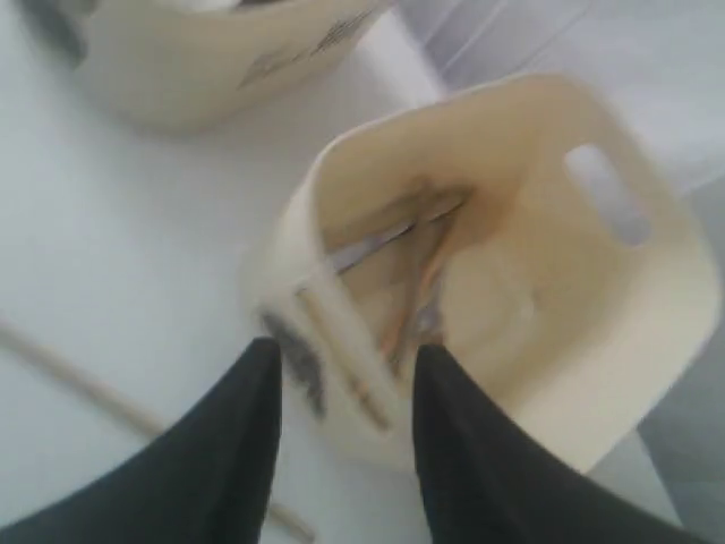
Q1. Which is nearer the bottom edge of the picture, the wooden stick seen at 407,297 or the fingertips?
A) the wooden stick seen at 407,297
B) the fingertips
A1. B

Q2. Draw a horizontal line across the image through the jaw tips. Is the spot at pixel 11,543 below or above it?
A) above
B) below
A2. B

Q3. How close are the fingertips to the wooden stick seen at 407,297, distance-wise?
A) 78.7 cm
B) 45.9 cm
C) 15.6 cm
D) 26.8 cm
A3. D

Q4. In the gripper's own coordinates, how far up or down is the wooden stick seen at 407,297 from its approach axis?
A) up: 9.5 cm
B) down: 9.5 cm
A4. B

